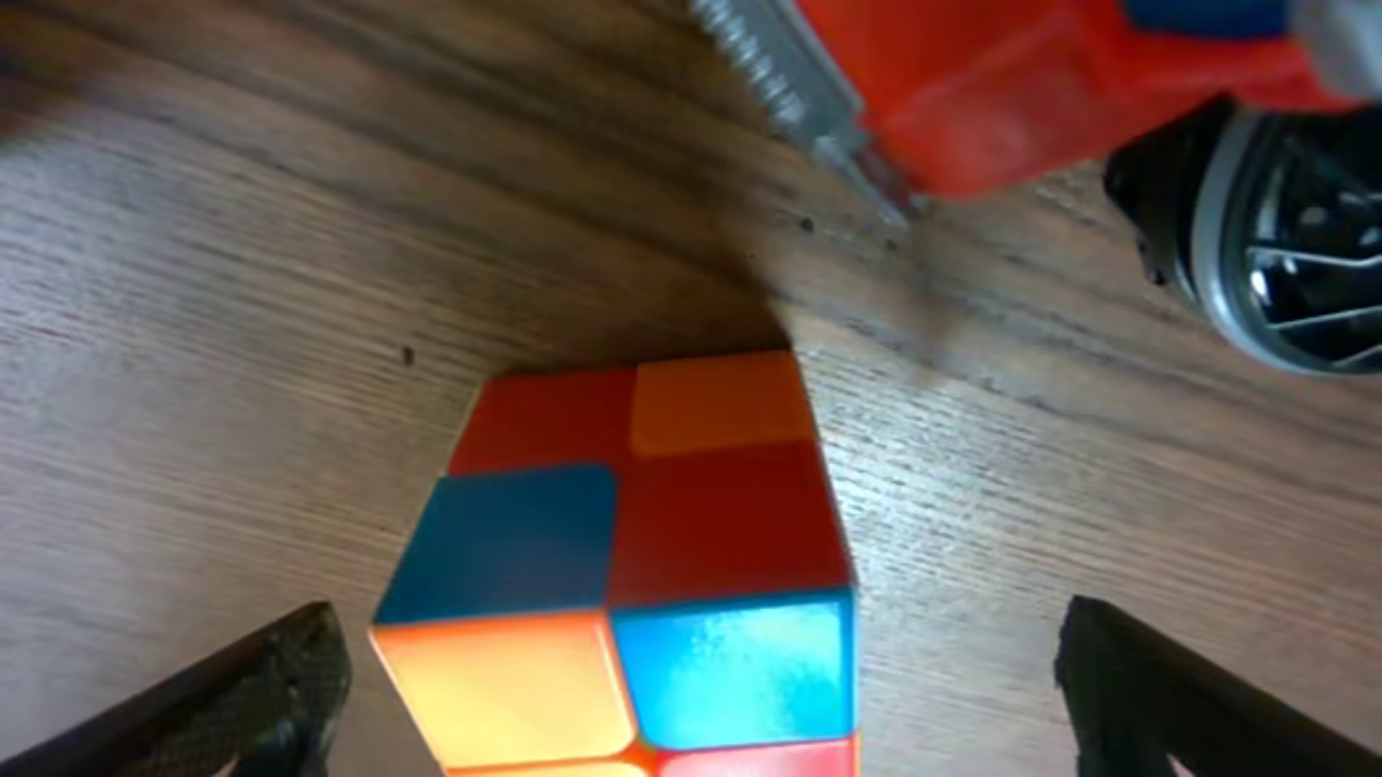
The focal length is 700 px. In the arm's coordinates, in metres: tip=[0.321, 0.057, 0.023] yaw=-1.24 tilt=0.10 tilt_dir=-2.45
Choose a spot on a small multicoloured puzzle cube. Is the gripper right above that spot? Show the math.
Small multicoloured puzzle cube: at (616, 616)
Going straight down, the gripper lands at: (683, 642)
Gap right in the picture ≈ -0.007 m
Gap up in the picture ≈ 0.023 m
Picture right, in the arm's axes = (cos(yaw), sin(yaw)) = (cos(-1.24), sin(-1.24)) = (0.325, -0.946)
Picture up, in the arm's axes = (-sin(yaw), cos(yaw)) = (0.946, 0.325)
Move = gap right × picture right + gap up × picture up = -0.007 × (0.325, -0.946) + 0.023 × (0.946, 0.325) = (0.019, 0.014) m
Target = tip + move = (0.321, 0.057) + (0.019, 0.014) = (0.340, 0.071) m
Length of the move = √(0.019² + 0.014²) = 0.024 m
Lined up (within 0.02 m)? 0.024 ≥ 0.02, so no
